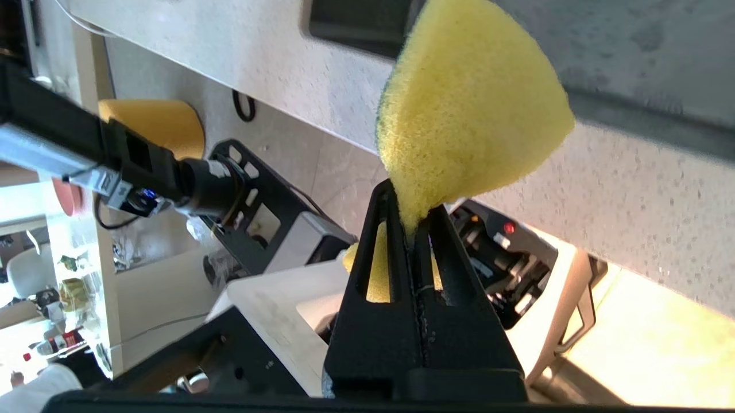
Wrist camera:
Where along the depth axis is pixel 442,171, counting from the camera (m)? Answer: about 0.100 metres
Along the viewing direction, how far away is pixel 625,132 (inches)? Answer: about 10.9 inches
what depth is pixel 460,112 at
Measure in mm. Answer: about 98 millimetres
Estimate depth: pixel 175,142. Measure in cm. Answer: about 209.9 centimetres
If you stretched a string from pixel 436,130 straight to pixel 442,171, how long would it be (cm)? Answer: about 1.1 centimetres
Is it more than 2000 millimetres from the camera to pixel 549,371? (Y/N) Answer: N
